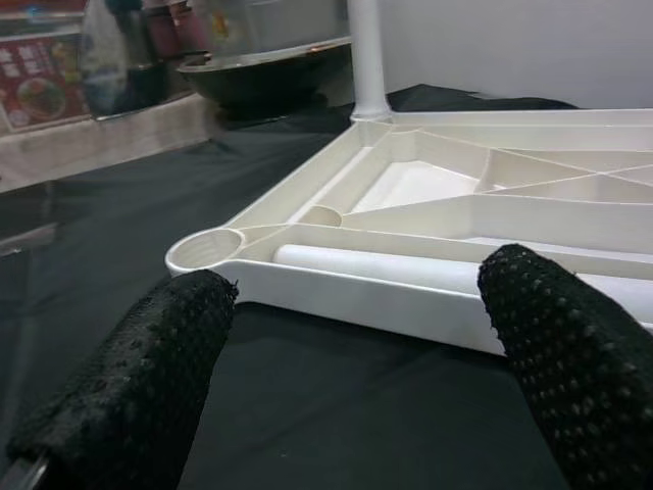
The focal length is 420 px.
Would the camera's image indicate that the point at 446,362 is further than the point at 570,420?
Yes

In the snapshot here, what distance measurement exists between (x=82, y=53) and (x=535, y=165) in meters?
0.962

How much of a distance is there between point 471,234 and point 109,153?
929 mm

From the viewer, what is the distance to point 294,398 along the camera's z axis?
0.185 meters

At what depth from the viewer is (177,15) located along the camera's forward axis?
97.3cm

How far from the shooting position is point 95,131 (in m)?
0.916

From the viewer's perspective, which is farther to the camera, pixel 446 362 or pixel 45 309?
pixel 45 309

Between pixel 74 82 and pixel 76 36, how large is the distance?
9.3cm

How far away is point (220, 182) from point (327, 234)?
0.233m

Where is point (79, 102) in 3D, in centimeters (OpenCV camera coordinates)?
(-56.6, -32.1, 91.0)

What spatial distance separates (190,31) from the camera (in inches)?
38.36

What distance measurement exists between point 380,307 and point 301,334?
4.8 centimetres

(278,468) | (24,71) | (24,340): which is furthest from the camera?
(24,71)

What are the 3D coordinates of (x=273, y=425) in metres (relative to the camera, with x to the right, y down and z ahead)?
(-0.025, 0.077, 0.175)

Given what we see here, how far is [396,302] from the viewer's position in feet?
0.628

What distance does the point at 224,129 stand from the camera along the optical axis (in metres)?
0.857

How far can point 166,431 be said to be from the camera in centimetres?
6.4

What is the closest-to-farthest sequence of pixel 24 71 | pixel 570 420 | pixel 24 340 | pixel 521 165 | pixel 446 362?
pixel 570 420 → pixel 446 362 → pixel 24 340 → pixel 521 165 → pixel 24 71

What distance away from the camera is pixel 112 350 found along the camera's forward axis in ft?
0.204

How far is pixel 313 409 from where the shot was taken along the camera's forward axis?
0.179 m

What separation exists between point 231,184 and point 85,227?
0.144 metres

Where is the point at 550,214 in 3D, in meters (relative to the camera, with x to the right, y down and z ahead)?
(0.132, -0.019, 0.247)

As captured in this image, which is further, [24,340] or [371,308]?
[24,340]
